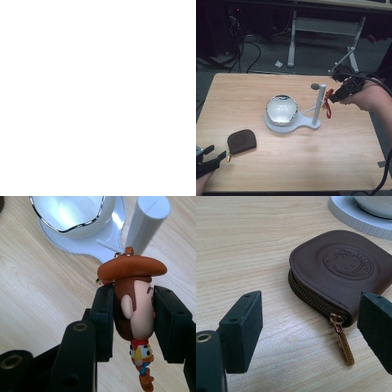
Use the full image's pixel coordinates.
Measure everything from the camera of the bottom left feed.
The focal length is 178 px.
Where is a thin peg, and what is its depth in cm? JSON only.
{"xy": [109, 246], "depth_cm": 22.9}
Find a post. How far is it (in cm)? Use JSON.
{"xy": [146, 222], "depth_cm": 10.6}
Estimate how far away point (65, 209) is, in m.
0.33
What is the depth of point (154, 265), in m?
0.09
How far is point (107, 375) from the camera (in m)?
0.35
